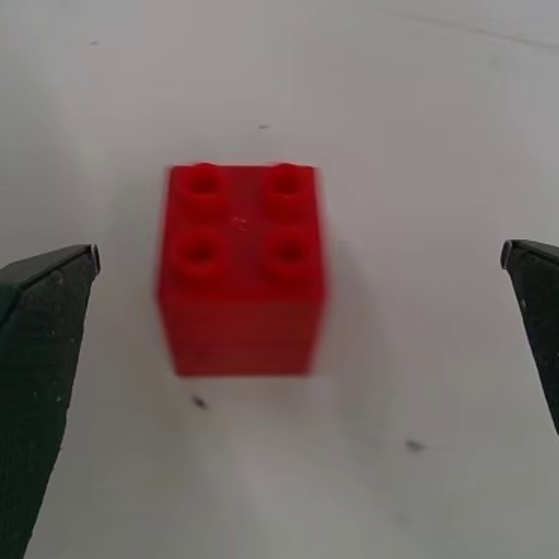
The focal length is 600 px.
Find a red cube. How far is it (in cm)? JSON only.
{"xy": [244, 265], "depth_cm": 11.3}
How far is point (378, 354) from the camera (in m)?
0.138
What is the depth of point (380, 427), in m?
0.128
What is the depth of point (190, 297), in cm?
10.9
